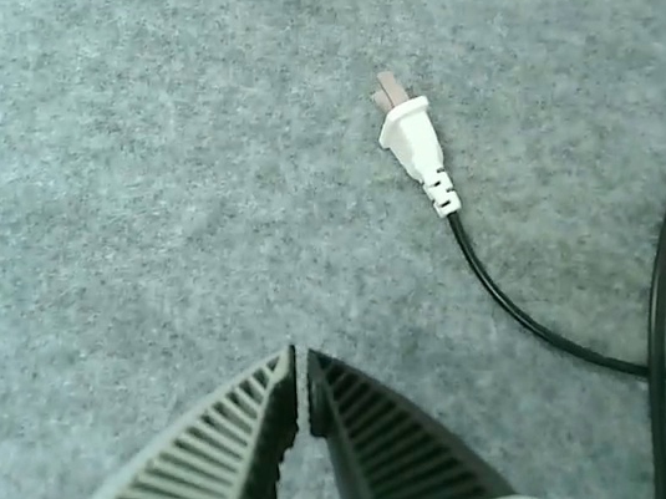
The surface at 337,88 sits 21.2 cm from the camera.
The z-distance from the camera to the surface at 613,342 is 19.7 cm.
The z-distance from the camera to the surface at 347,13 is 21.8 cm.
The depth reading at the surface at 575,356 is 19.4 cm.
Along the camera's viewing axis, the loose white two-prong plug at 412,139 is 19.7 cm out.
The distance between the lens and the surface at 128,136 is 20.5 cm.
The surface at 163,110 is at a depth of 20.8 cm.
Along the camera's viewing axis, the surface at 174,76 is 21.1 cm out.
